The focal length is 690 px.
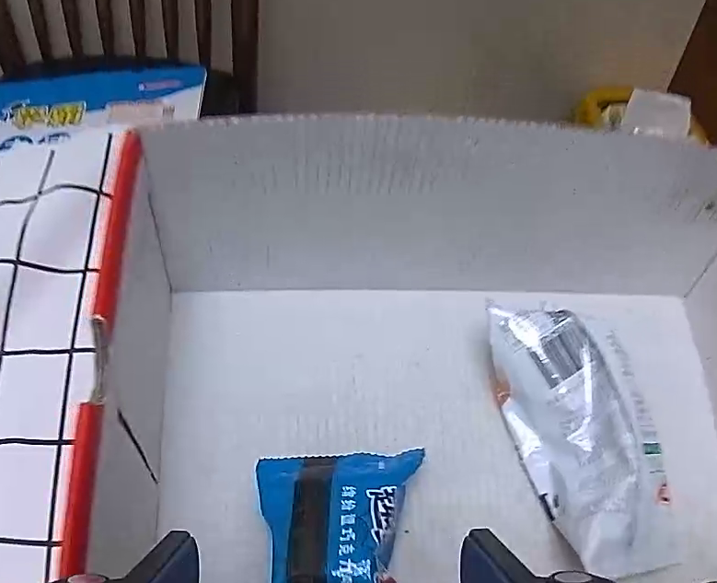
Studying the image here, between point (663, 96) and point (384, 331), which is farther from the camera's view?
point (663, 96)

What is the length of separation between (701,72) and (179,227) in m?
2.065

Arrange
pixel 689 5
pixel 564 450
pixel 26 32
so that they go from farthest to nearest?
1. pixel 689 5
2. pixel 26 32
3. pixel 564 450

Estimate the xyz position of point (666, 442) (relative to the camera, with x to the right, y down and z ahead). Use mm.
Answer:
(149, 69, 302)

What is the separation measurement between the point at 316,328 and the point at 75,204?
14.7cm

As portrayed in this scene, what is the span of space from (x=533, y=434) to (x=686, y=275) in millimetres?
128

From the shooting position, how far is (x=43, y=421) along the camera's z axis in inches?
11.24

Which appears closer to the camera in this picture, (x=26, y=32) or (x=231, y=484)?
(x=231, y=484)

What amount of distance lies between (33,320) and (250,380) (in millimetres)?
117

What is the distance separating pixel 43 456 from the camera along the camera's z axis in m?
0.276

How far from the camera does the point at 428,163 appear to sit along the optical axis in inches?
10.71

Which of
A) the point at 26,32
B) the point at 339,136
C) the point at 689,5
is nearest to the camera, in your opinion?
the point at 339,136

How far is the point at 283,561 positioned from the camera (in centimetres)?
23.0

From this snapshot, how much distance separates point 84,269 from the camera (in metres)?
0.335

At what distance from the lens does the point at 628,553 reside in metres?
0.241

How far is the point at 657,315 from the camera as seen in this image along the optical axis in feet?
1.129

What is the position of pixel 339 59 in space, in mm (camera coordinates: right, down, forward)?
(-29, -388, 1104)

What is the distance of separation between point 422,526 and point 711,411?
0.538 ft

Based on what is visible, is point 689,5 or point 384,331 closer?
point 384,331

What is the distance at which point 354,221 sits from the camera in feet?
0.972

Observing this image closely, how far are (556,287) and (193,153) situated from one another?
0.190m

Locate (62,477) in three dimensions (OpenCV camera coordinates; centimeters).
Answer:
(-12.9, 7.8, 27.1)

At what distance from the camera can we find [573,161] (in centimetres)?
27.3
